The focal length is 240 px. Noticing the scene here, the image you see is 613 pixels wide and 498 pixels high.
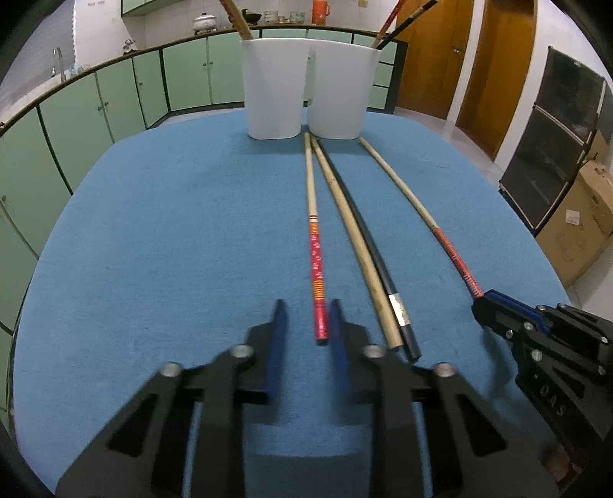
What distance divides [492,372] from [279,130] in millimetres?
298

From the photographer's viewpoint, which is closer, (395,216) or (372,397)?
(372,397)

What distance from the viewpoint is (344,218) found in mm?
168

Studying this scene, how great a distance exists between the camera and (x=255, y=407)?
3.59 inches

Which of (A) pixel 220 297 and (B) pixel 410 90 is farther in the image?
(B) pixel 410 90

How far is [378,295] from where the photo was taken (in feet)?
0.42

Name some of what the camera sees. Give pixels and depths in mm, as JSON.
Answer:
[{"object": "pink-handled chopstick", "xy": [317, 279], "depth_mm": 134}, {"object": "bench", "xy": [153, 229], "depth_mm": 156}, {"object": "white cups", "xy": [274, 88], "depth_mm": 198}]

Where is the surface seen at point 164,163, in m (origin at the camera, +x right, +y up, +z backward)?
(-0.162, 0.099, -0.217)

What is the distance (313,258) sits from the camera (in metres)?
0.14

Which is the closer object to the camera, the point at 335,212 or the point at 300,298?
the point at 300,298

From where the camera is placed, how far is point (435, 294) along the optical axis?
5.31 inches

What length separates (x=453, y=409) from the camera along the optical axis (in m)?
0.05

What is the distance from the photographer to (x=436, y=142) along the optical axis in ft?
1.00

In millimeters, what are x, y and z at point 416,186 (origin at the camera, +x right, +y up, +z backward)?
(108, 64, -210)

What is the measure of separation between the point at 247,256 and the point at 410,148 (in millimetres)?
252

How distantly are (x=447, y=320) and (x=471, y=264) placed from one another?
0.199 ft

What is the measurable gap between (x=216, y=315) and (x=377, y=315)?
0.09m

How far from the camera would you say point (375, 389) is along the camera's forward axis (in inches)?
2.43
